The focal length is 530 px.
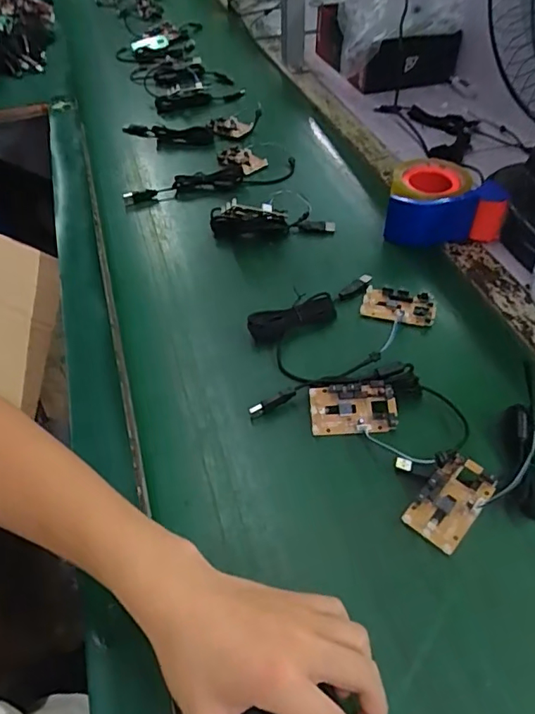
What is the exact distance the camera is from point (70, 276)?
0.654m

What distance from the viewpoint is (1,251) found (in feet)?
2.162

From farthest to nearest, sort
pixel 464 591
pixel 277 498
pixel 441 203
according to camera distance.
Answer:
pixel 441 203
pixel 277 498
pixel 464 591

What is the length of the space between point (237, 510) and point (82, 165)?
2.105ft

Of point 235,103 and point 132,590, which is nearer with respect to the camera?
point 132,590

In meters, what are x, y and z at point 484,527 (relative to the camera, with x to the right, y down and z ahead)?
(0.174, 0.137, 0.420)

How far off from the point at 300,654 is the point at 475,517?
19.2 cm

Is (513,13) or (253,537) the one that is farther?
(513,13)

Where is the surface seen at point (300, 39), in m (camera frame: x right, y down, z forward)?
(0.073, -0.692, 1.144)

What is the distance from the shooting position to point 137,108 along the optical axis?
102.9 cm

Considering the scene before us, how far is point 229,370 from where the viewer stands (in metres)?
0.549

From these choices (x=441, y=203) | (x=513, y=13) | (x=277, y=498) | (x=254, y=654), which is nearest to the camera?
(x=254, y=654)

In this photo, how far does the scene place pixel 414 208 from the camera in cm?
66.1

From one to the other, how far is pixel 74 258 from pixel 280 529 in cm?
44.8

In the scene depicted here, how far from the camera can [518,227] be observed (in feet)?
2.415

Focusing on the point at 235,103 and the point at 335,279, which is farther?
the point at 235,103

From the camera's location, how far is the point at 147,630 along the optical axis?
310 mm

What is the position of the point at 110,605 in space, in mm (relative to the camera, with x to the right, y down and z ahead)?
(-115, 182, 385)

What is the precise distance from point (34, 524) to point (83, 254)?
0.422 metres

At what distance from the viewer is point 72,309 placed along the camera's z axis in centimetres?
62.1

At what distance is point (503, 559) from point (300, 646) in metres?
0.189

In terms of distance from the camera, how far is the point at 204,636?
11.89 inches

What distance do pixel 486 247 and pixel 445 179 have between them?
4.37 inches
